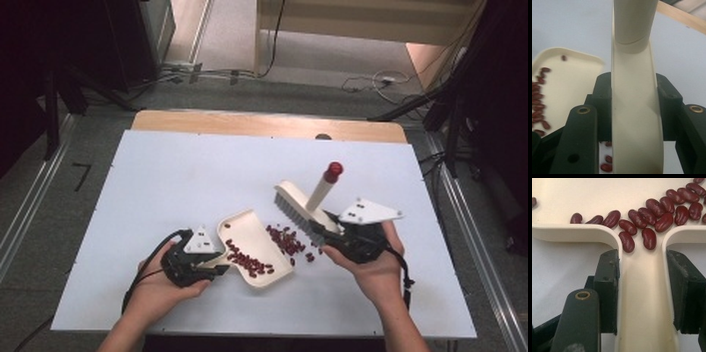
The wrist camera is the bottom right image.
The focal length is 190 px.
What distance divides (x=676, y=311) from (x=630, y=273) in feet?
0.113

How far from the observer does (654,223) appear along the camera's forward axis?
0.116 metres

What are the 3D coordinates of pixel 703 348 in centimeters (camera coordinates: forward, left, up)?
(6.7, -3.0, -3.0)

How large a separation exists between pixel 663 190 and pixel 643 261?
0.064m

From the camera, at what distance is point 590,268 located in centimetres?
12.9

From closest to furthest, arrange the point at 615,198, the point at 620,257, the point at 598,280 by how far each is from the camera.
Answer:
the point at 598,280
the point at 620,257
the point at 615,198

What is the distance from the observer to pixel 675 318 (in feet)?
0.250

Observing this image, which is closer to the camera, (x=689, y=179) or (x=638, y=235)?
(x=638, y=235)

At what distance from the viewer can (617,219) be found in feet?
0.391

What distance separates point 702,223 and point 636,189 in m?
0.052

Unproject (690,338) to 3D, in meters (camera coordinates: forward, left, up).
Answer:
(0.110, -0.042, -0.043)

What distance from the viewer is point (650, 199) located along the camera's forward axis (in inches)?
4.88

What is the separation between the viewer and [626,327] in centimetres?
8.9

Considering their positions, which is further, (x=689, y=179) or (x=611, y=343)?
(x=689, y=179)

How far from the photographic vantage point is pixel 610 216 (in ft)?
0.389

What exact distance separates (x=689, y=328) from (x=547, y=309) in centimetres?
8.5

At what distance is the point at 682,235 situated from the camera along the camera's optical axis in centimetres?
9.9

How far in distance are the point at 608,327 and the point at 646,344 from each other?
25mm

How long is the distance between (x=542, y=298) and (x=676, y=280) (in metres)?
0.086

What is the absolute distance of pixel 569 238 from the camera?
0.345ft

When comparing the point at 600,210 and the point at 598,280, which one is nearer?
the point at 598,280

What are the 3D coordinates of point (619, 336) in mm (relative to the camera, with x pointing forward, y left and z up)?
(82, 0, -31)

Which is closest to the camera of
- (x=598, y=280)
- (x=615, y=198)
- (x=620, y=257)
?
(x=598, y=280)
